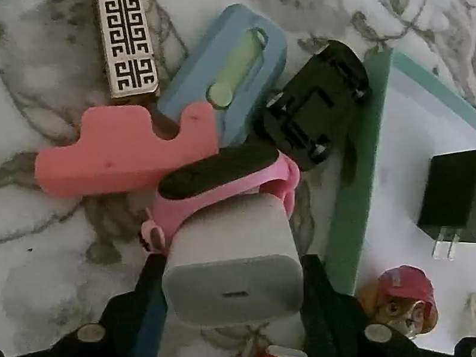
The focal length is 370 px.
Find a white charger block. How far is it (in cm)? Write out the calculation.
Location: (232, 268)
Edges: (162, 280), (295, 247)
Apparent span = √((295 − 162)² + (280 − 247)²) = 137 px
True span ≈ 4.0 cm
Distance = focal length × true span ÷ apparent span = 370 × 4.0 ÷ 137 = 10.8 cm
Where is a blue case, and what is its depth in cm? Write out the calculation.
Location: (226, 36)
Edges: (191, 54), (265, 93)
Apparent span = √((265 − 191)² + (93 − 54)²) = 84 px
True span ≈ 3.6 cm
Distance = focal length × true span ÷ apparent span = 370 × 3.6 ÷ 84 = 15.9 cm
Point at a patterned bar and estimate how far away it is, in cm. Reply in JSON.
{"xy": [123, 28], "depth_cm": 13.6}
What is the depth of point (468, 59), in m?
0.268
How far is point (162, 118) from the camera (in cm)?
14.0
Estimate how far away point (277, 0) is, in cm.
18.8
